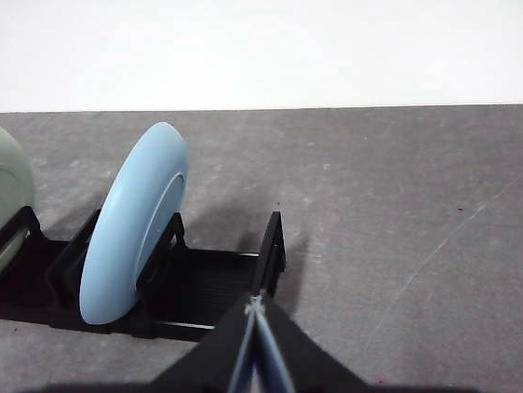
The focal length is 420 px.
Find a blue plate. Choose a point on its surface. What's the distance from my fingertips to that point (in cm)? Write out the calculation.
Where the fingertips would meet: at (255, 303), depth: about 13.4 cm
Blue plate: at (146, 193), depth: about 32.5 cm
Ahead = object depth - fingertip depth = 32.5 - 13.4 = 19.1 cm
Right of the fingertips: about -8.4 cm
Down from the fingertips: about -4.8 cm
Straight-line distance = sqrt(ahead^2 + right^2 + down^2) = sqrt(19.1^2 + (-8.4)^2 + (-4.8)^2) = 21.4 cm
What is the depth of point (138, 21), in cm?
75.1
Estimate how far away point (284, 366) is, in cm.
8.5
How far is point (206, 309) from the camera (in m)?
0.438
